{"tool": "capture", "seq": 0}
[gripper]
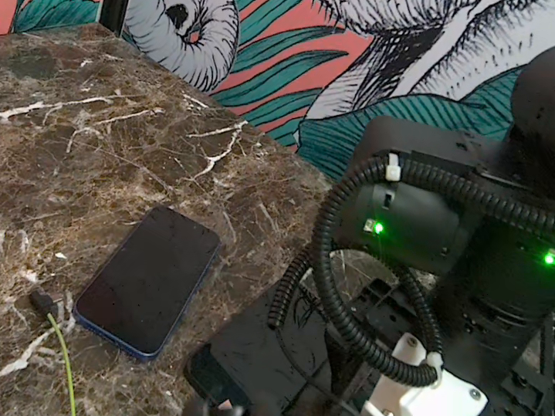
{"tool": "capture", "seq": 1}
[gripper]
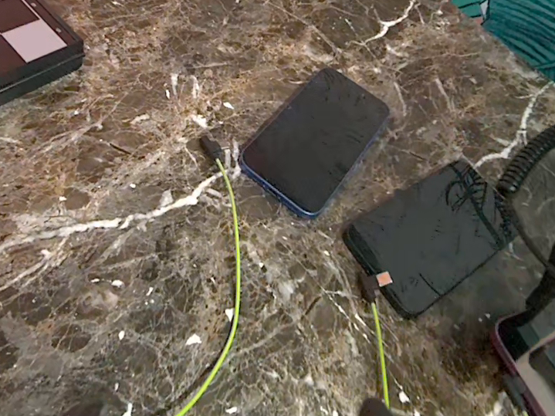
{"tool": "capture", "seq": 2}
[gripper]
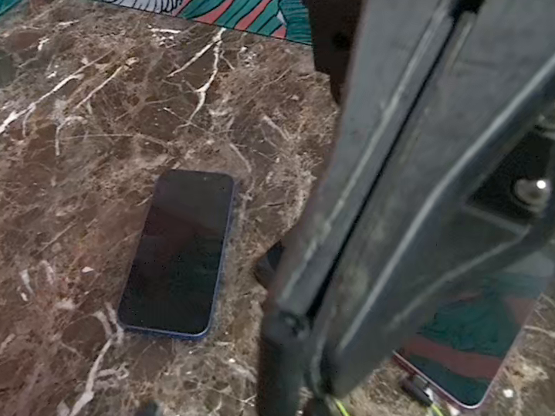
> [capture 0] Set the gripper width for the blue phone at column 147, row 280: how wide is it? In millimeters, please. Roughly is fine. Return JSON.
{"value_mm": 73}
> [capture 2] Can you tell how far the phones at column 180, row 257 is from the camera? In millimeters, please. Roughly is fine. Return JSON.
{"value_mm": 413}
